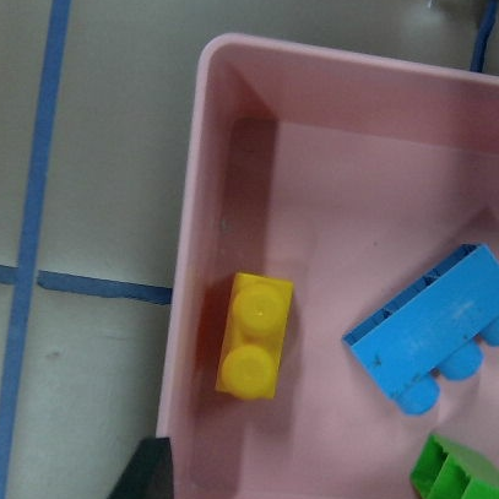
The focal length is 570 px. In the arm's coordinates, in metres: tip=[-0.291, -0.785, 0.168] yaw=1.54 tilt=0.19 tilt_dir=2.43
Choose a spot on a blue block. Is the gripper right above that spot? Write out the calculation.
Blue block: at (423, 331)
Spot straight below the gripper: (293, 349)
Error right in the picture ≈ 0.069 m
Error up in the picture ≈ 0.012 m
Picture right, in the arm's axes = (cos(yaw), sin(yaw)) = (cos(1.54), sin(1.54)) = (0.031, 1.000)
Picture up, in the arm's axes = (-sin(yaw), cos(yaw)) = (-1.000, 0.031)
Move = error right × picture right + error up × picture up = 0.069 × (0.031, 1.000) + 0.012 × (-1.000, 0.031) = (-0.010, 0.069) m
New position = tip + move = (-0.291, -0.785) + (-0.010, 0.069) = (-0.301, -0.716) m
Distance to move = √((-0.010)² + 0.069²) = 0.070 m
Lined up (within 0.02 m)? 0.070 ≥ 0.02, so no
